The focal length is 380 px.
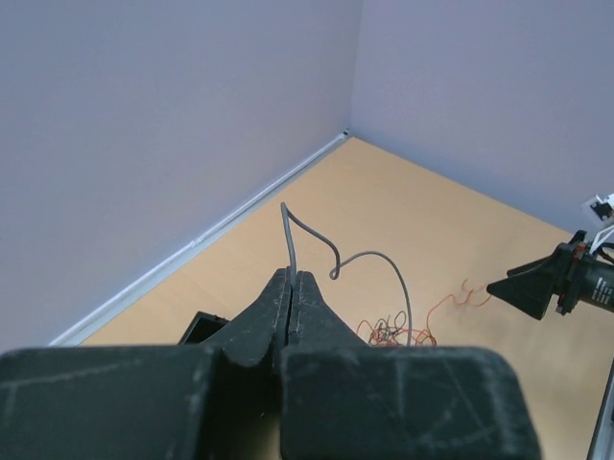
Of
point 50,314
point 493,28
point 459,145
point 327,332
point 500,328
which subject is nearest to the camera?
point 327,332

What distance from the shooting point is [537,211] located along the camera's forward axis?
2.822 ft

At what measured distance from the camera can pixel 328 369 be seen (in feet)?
0.106

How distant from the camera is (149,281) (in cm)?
71.1

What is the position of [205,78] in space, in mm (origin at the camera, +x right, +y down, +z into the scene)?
(-167, -253, 599)

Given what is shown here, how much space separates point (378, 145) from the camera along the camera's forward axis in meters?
1.041

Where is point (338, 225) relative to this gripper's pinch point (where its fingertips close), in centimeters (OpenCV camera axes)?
(6.7, -3.7, 66.3)

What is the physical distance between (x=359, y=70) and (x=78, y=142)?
68.9 cm

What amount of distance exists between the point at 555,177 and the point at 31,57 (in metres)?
0.915

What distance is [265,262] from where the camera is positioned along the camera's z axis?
745 millimetres

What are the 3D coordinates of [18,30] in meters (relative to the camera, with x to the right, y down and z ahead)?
(-0.297, -0.209, 0.380)

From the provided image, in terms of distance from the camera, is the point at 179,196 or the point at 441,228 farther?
the point at 441,228

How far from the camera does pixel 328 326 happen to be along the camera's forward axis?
0.288ft

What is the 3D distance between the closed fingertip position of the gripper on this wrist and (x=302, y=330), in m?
0.064

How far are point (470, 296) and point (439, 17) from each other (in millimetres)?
560

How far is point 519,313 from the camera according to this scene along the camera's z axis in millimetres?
673

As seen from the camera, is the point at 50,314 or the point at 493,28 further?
the point at 493,28

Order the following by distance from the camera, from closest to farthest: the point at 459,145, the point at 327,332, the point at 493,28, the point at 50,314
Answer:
the point at 327,332, the point at 50,314, the point at 493,28, the point at 459,145

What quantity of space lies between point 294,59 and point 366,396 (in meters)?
0.798

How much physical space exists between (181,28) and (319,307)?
21.81 inches

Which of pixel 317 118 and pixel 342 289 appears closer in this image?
pixel 342 289

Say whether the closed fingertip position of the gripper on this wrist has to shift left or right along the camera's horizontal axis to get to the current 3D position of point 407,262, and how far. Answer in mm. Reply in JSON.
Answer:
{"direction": "right", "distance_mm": 201}

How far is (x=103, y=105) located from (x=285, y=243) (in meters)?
0.409

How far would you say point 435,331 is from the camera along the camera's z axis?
647 millimetres

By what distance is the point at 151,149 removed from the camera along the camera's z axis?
23.07 inches

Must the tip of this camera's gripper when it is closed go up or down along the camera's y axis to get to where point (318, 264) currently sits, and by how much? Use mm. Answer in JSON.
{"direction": "down", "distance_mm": 40}

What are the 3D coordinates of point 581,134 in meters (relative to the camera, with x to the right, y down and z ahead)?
(0.525, -0.195, 0.716)
